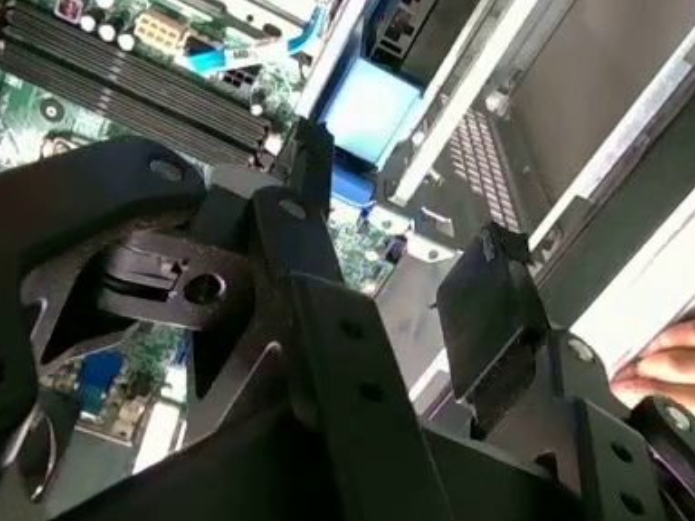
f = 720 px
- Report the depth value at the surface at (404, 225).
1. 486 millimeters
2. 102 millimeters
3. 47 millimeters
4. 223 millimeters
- 4
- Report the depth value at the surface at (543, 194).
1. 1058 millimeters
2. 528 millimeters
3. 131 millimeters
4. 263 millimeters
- 4
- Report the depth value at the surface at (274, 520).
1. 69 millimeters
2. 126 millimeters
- 1
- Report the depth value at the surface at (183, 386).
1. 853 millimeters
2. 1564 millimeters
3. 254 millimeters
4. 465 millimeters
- 4
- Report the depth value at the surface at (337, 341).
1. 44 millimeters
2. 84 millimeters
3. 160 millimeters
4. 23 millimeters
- 2
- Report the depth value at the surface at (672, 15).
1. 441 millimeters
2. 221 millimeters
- 2
